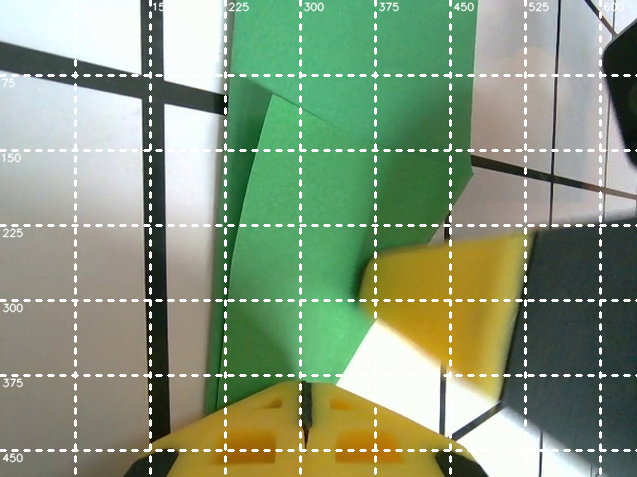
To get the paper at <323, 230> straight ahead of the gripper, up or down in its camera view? The gripper should go up.
